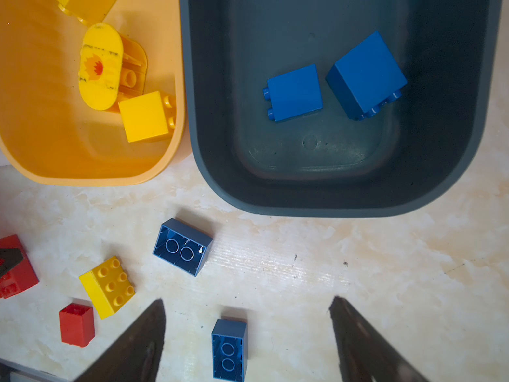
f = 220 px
Query: Which sideways error, left or right from the camera's view, does the gripper have when the yellow brick near (x=105, y=282) is the reference?
Result: right
Query: Suppose a hand passes sideways just in front of the lens, blocking the yellow brick near (x=105, y=282) earlier than the blue lego near (x=365, y=79). From which side, right or left, did it enter?
Result: left
Query: If a perception system reported the blue brick near (x=181, y=247)'s side relative to the gripper in the camera view without error, which side would it report, right or left?
Result: left
Query: Taking the gripper as zero, is the blue lego near (x=365, y=79)'s sideways error toward the camera's left or right?
Result: right
